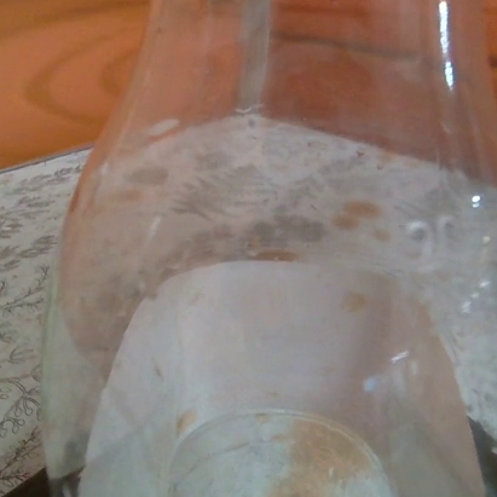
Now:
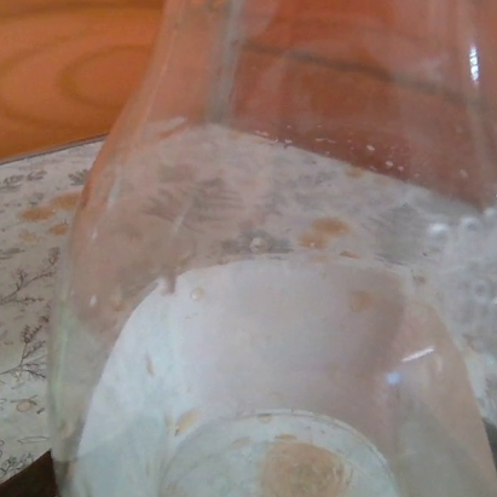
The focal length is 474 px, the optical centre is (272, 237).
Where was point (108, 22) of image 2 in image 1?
[145, 19]
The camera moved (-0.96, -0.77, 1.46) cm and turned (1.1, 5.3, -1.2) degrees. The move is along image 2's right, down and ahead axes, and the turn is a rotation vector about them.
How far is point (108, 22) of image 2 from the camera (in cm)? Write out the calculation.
Same point in image 1: (145, 19)
Lens distortion: small
Without the rotation = (145, 19) rotated by (-1.1, -5.3, 1.2) degrees = (103, 21)
Disparity in x = 103 - 108 = -5 px, too small to triangulate
Estimated depth: about 61.5 cm
